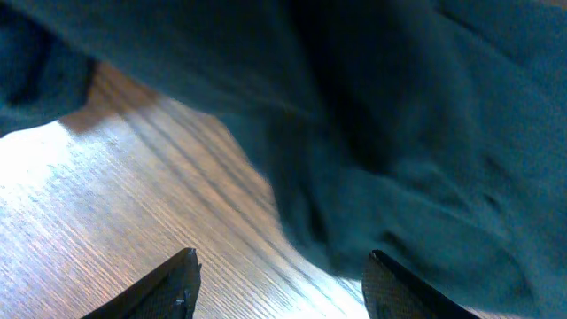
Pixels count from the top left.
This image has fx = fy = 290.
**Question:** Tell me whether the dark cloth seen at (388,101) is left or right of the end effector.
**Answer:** right

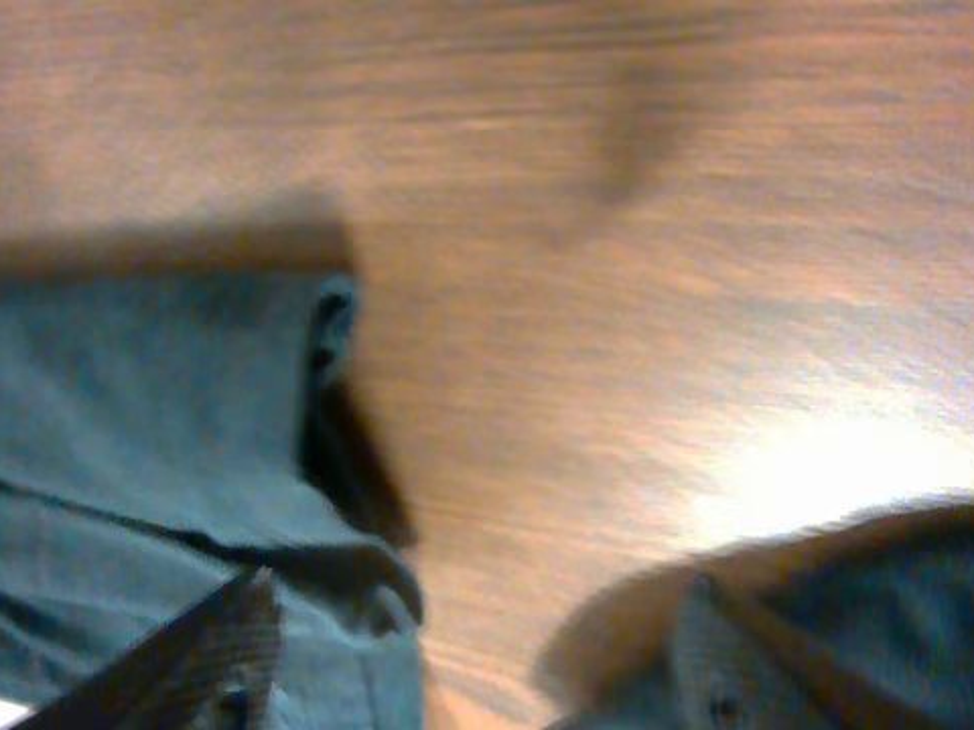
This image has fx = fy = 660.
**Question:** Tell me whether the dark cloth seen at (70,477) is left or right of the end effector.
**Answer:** left

